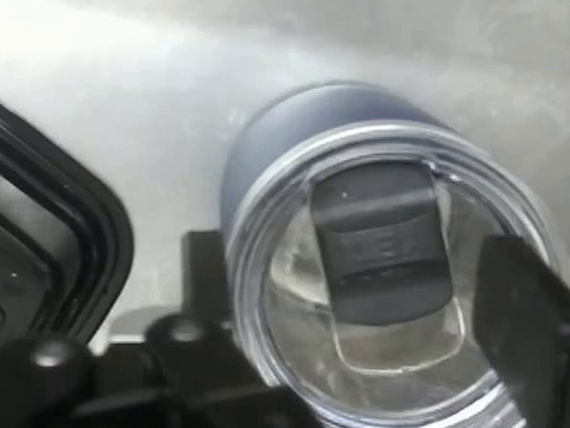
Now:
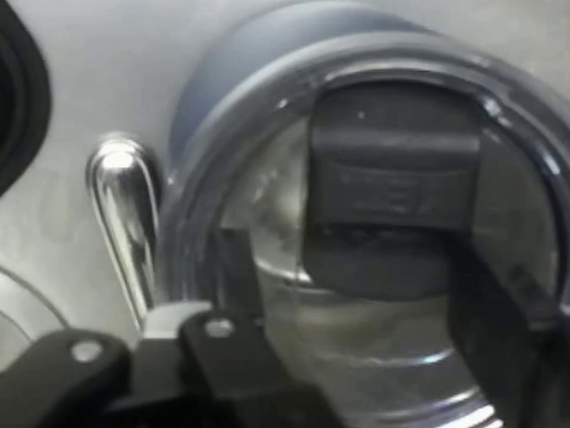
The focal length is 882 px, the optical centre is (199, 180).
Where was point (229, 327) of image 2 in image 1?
on the gripper
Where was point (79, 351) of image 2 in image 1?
on the gripper
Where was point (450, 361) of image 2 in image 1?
[462, 358]
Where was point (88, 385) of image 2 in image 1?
on the gripper
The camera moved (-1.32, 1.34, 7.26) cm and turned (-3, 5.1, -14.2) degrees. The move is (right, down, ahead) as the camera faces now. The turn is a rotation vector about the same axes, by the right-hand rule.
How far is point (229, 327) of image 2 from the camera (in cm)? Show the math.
In image 1: it moves with the camera, so can't triangulate
Depth ~ 12.6 cm
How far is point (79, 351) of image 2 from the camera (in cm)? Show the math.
In image 1: it moves with the camera, so can't triangulate
Depth ~ 11.8 cm
